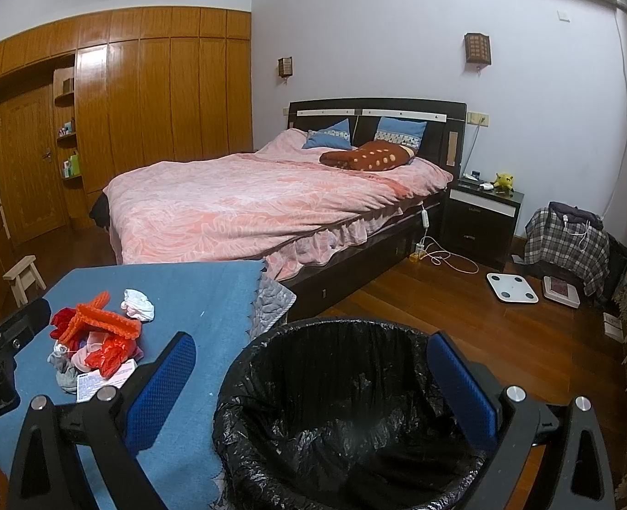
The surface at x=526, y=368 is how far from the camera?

82.7 cm.

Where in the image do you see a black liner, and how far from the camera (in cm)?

x=347, y=415, 41.5 cm

